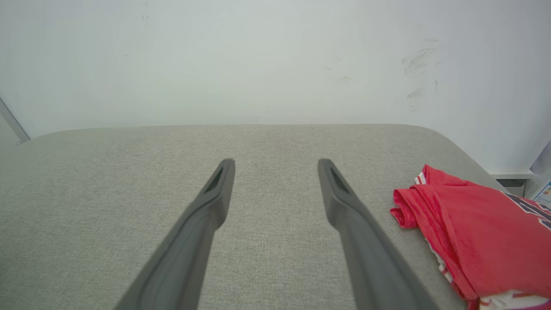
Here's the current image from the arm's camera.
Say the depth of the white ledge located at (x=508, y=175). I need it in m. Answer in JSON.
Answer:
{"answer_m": 0.714}
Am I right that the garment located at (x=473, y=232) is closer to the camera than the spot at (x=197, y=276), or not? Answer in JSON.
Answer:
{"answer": false}
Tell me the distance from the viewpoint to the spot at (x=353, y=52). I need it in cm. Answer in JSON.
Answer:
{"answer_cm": 56.8}
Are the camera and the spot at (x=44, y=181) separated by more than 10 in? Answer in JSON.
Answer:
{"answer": true}
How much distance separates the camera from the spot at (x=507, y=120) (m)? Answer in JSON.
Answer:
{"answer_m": 0.614}
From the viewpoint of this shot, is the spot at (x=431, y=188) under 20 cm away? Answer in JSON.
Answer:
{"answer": false}
